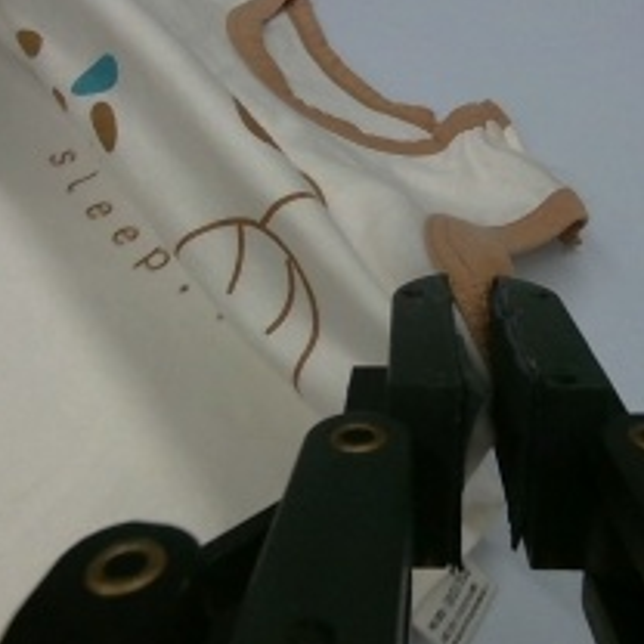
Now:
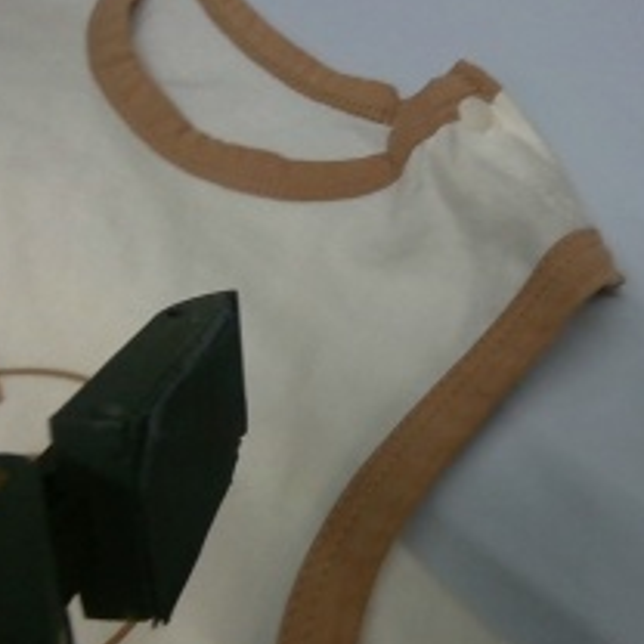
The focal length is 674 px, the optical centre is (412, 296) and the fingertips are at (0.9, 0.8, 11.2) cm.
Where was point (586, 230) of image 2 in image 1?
[565, 189]
